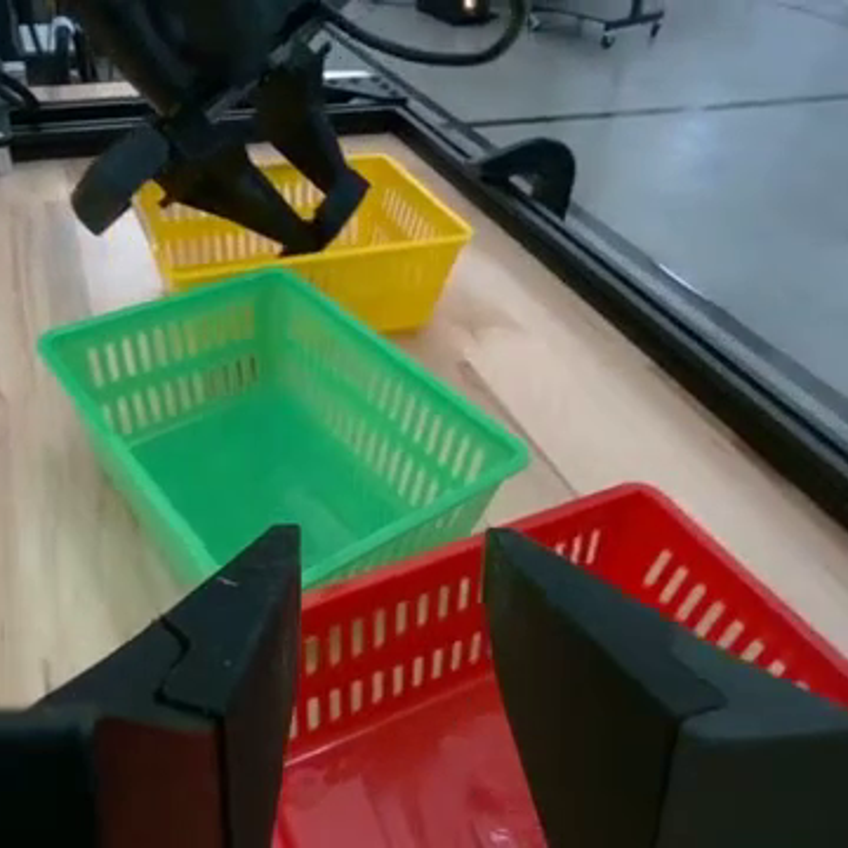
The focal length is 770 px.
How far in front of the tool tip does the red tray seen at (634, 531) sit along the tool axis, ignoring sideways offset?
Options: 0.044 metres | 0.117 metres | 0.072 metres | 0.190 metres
0.117 metres

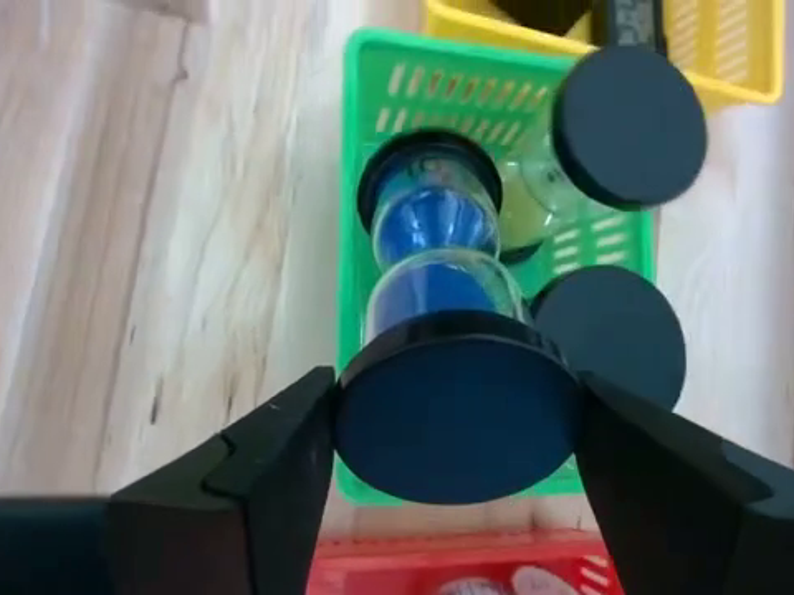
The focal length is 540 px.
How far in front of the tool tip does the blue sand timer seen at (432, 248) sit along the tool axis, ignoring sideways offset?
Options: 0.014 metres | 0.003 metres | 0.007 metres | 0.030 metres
0.030 metres

